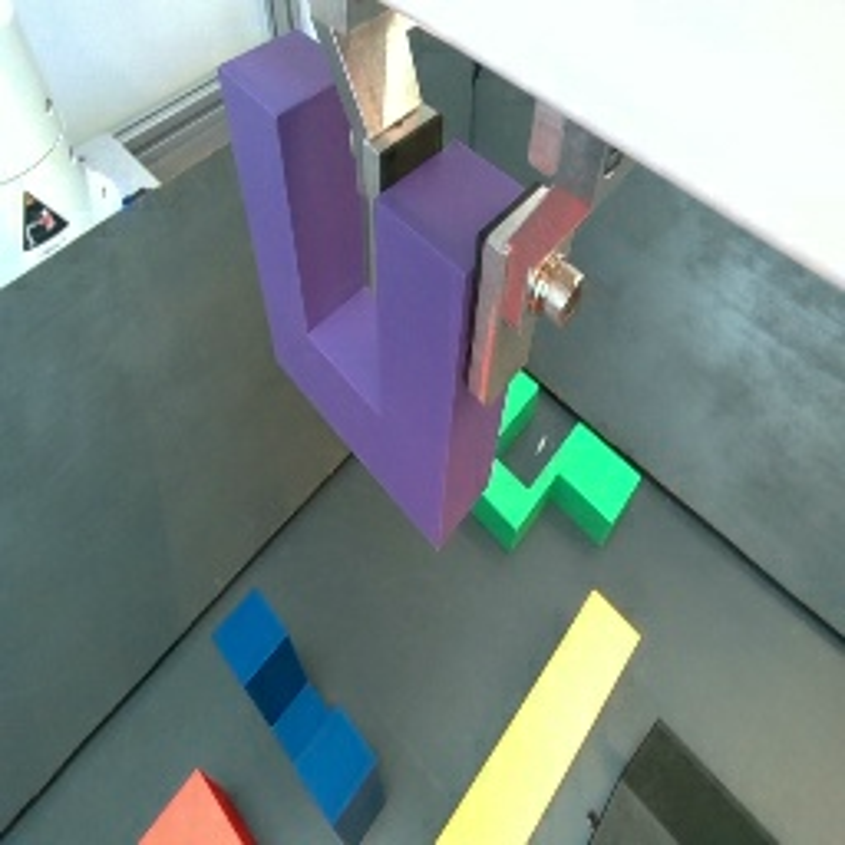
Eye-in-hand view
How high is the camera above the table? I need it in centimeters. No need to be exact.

38 cm

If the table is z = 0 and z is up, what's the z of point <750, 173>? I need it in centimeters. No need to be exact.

34 cm

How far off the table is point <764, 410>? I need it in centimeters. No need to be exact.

7 cm

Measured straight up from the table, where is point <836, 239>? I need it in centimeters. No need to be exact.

34 cm

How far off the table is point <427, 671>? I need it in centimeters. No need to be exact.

0 cm

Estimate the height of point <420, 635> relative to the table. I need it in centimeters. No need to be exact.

0 cm

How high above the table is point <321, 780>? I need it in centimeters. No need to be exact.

10 cm

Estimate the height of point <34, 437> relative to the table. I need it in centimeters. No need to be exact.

11 cm

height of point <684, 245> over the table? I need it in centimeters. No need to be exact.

11 cm

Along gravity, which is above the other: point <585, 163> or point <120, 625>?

point <585, 163>

